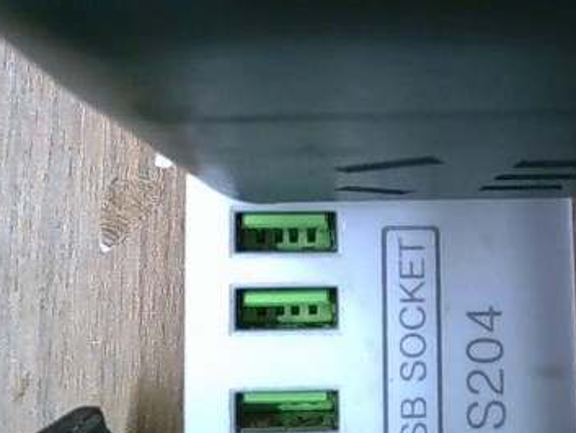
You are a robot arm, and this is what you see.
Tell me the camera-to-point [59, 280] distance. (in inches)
About 4.3 in.
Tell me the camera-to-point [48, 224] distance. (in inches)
About 4.3 in.
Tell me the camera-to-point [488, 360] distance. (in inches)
About 3.1 in.
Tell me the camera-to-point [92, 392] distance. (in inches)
About 4.2 in.
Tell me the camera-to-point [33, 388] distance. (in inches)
About 4.2 in.
